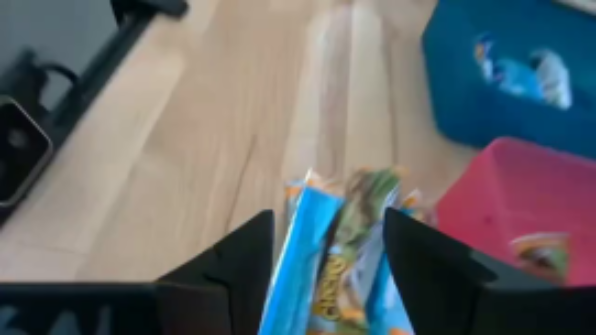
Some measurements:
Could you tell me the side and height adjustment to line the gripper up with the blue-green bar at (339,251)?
Right: 1.3 cm, down: 5.1 cm
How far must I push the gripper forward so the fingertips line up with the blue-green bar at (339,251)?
5.1 cm
